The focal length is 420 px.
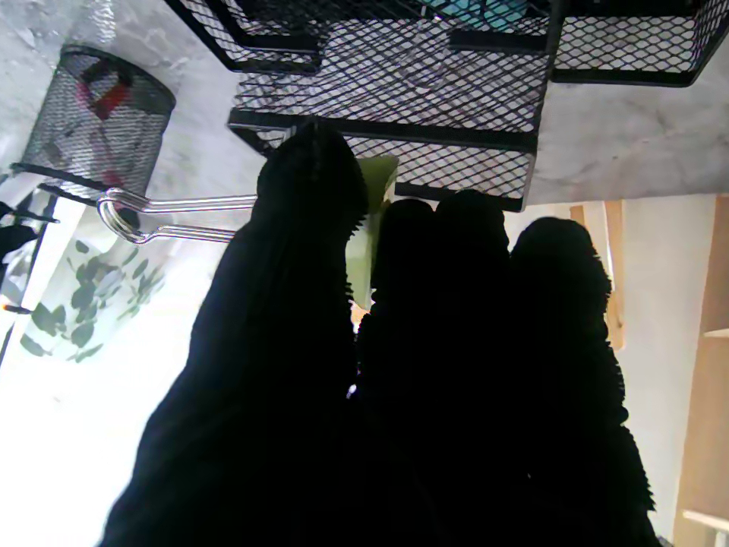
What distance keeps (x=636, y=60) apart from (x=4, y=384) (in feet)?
4.601

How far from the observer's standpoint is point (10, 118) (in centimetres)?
51.6

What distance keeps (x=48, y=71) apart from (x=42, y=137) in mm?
94

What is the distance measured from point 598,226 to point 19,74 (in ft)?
1.707

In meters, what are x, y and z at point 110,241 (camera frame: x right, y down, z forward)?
(-0.635, -0.079, 1.105)

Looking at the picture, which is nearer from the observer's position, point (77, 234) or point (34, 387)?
point (34, 387)

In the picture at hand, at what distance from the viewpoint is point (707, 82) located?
0.191 metres

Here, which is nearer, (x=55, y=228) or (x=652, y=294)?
(x=652, y=294)

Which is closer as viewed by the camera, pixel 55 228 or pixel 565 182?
pixel 565 182

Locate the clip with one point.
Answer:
[375,183]

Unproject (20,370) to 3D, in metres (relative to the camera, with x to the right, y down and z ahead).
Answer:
(-0.827, 0.234, 1.066)

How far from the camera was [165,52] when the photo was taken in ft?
0.964

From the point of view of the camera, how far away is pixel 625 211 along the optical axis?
0.328 meters

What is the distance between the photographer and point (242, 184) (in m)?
0.556

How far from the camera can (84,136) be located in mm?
320

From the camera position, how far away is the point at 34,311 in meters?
1.089

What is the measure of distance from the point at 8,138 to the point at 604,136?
0.738 metres

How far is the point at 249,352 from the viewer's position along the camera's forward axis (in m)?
0.075
